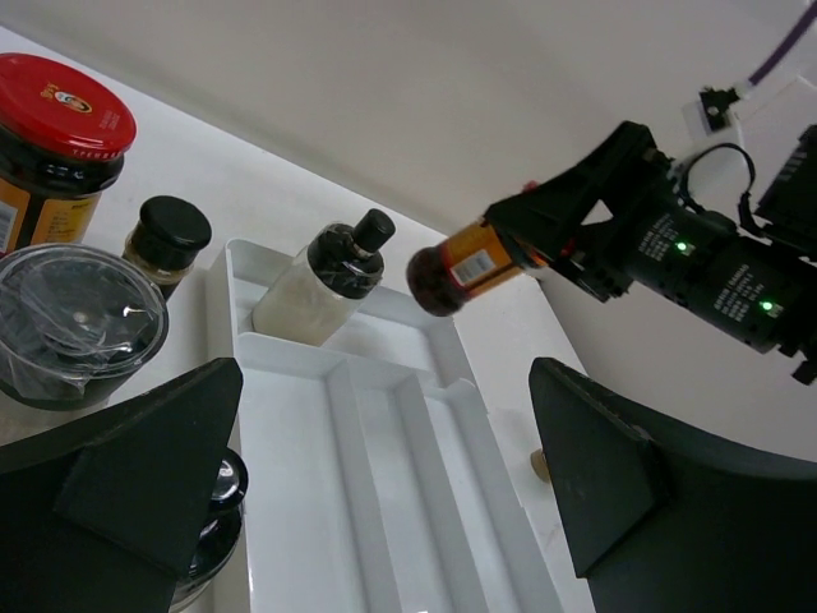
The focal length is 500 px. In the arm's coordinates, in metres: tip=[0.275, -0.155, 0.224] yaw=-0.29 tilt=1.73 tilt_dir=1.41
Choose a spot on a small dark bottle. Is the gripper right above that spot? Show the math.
Small dark bottle: pixel (171, 233)
Spot straight below the gripper: (251, 488)
Error right in the picture ≈ -0.076 m
Error up in the picture ≈ 0.139 m
Picture right, in the arm's axes = (cos(yaw), sin(yaw)) = (cos(-0.29), sin(-0.29)) = (0.958, -0.286)
Picture up, in the arm's axes = (-sin(yaw), cos(yaw)) = (0.286, 0.958)
Move = error right · picture right + error up · picture up = -0.076 · (0.958, -0.286) + 0.139 · (0.286, 0.958) = (-0.033, 0.155) m
Target = tip + move = (0.275, -0.155) + (-0.033, 0.155) = (0.242, 0.000) m
Distance to move = √((-0.033)² + 0.155²) = 0.158 m
Lined up (within 0.02 m)? 0.158 ≥ 0.02, so no
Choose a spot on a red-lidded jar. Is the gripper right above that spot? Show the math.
Red-lidded jar: pixel (67, 130)
Spot straight below the gripper: (251, 488)
Error right in the picture ≈ -0.137 m
Error up in the picture ≈ 0.129 m
Picture right, in the arm's axes = (cos(yaw), sin(yaw)) = (cos(-0.29), sin(-0.29)) = (0.958, -0.286)
Picture up, in the arm's axes = (-sin(yaw), cos(yaw)) = (0.286, 0.958)
Move = error right · picture right + error up · picture up = -0.137 · (0.958, -0.286) + 0.129 · (0.286, 0.958) = (-0.094, 0.163) m
Target = tip + move = (0.275, -0.155) + (-0.094, 0.163) = (0.181, 0.008) m
Distance to move = √((-0.094)² + 0.163²) = 0.188 m
Lined up (within 0.02 m)? 0.188 ≥ 0.02, so no
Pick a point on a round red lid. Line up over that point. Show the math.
Round red lid: pixel (55, 107)
Spot straight below the gripper: (251, 488)
Error right in the picture ≈ -0.148 m
Error up in the picture ≈ 0.139 m
Picture right, in the arm's axes = (cos(yaw), sin(yaw)) = (cos(-0.29), sin(-0.29)) = (0.958, -0.286)
Picture up, in the arm's axes = (-sin(yaw), cos(yaw)) = (0.286, 0.958)
Move = error right · picture right + error up · picture up = -0.148 · (0.958, -0.286) + 0.139 · (0.286, 0.958) = (-0.102, 0.175) m
Target = tip + move = (0.275, -0.155) + (-0.102, 0.175) = (0.173, 0.020) m
Distance to move = √((-0.102)² + 0.175²) = 0.203 m
Lined up before the move (within 0.02 m)? 0.203 ≥ 0.02, so no
